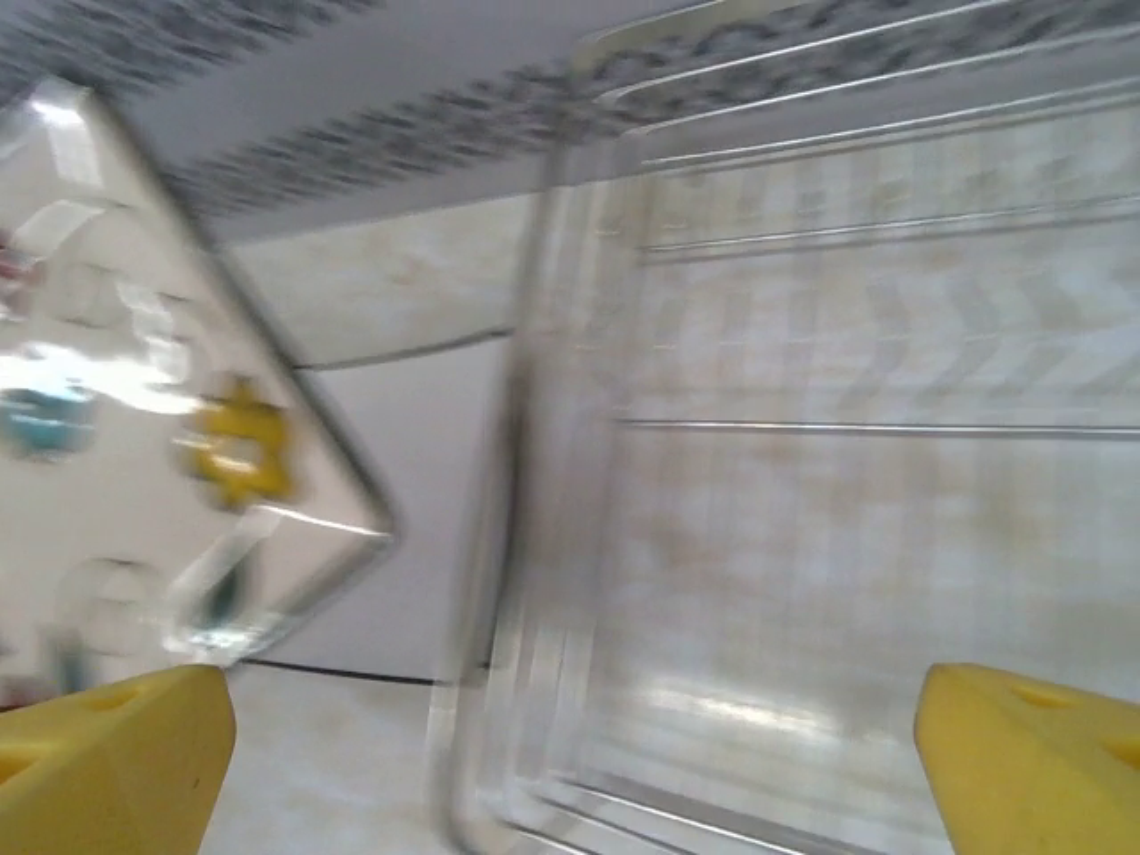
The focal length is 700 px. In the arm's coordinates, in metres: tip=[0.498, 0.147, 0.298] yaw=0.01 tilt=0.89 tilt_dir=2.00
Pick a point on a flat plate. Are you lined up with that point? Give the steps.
Flat plate: pixel (312, 485)
Where the gripper would land, going straight down: (838, 687)
Error right in the image ≈ -0.132 m
Error up in the image ≈ 0.064 m
Image right, in the arm's axes = (cos(yaw), sin(yaw)) = (cos(0.01), sin(0.01)) = (1.000, 0.010)
Image up, in the arm's axes = (-sin(yaw), cos(yaw)) = (-0.010, 1.000)
Move = error right · image right + error up · image up = -0.132 · (1.000, 0.010) + 0.064 · (-0.010, 1.000) = (-0.133, 0.063) m
Goal = tip + move = (0.498, 0.147) + (-0.133, 0.063) = (0.365, 0.210) m
Distance to move = √((-0.133)² + 0.063²) = 0.147 m
Lined up (within 0.02 m)? 0.147 ≥ 0.02, so no
